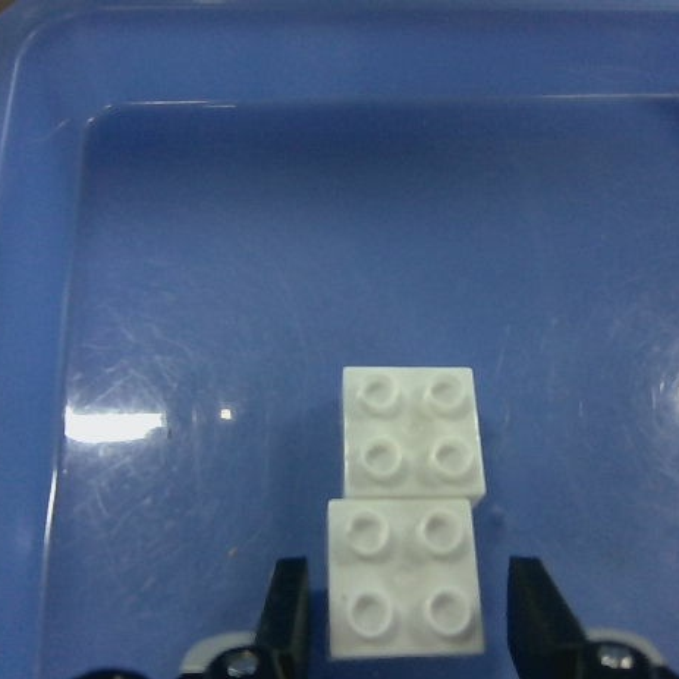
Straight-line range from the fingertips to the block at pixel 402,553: 2cm.
